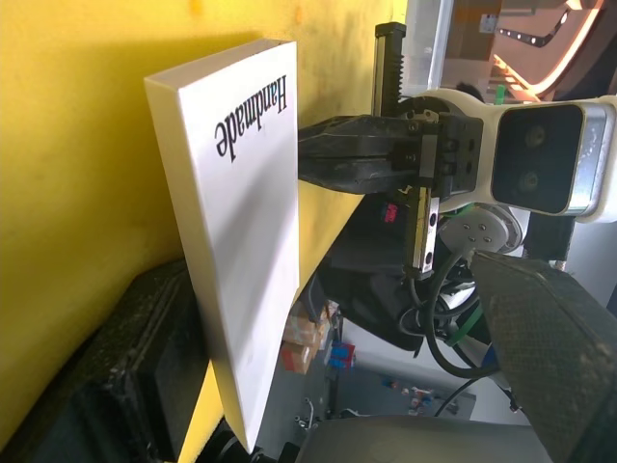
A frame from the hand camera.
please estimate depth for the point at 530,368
About 3 in.
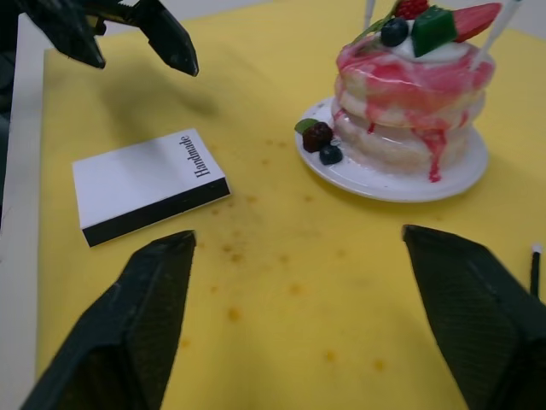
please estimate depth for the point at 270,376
About 5 in.
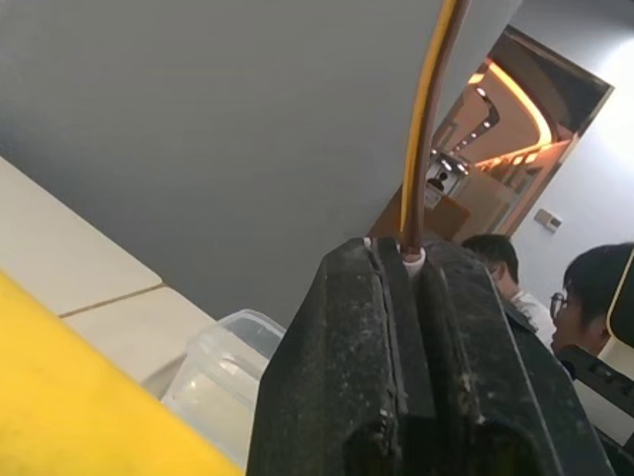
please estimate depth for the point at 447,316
About 3 in.
